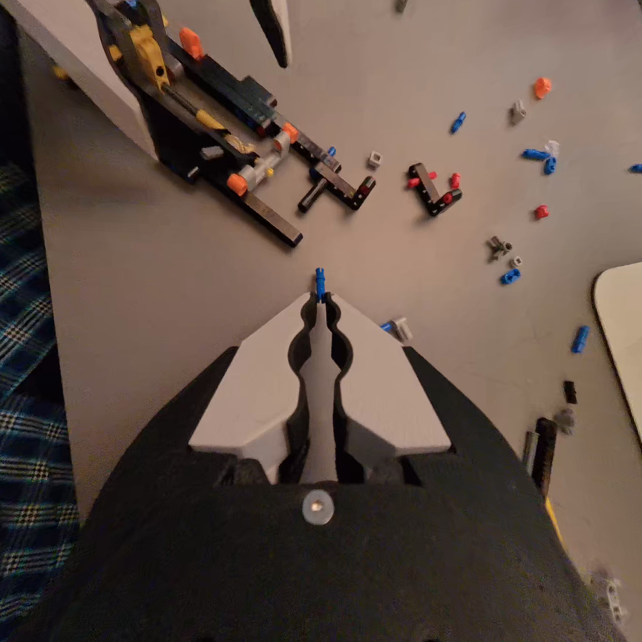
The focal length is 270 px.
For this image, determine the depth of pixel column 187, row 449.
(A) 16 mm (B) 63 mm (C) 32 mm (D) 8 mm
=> (B)
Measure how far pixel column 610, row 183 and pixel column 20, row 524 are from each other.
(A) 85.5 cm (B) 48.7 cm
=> (B)
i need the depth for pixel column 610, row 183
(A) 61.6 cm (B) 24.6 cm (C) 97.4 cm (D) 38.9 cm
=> (B)
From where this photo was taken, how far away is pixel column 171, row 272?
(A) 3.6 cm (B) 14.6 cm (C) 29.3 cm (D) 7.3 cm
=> (B)
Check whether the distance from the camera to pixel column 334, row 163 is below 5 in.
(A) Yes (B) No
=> (B)
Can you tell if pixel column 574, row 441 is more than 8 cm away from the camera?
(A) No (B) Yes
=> (B)
